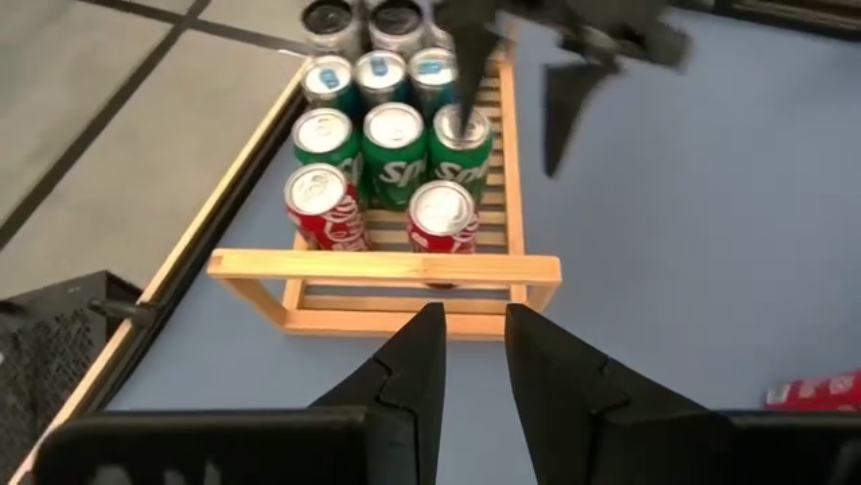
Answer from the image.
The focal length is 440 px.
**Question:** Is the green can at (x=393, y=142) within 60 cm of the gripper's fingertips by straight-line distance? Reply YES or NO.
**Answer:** YES

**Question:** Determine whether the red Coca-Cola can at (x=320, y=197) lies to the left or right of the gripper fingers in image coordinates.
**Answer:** left

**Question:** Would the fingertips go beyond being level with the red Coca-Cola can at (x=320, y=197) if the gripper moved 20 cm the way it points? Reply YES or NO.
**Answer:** NO

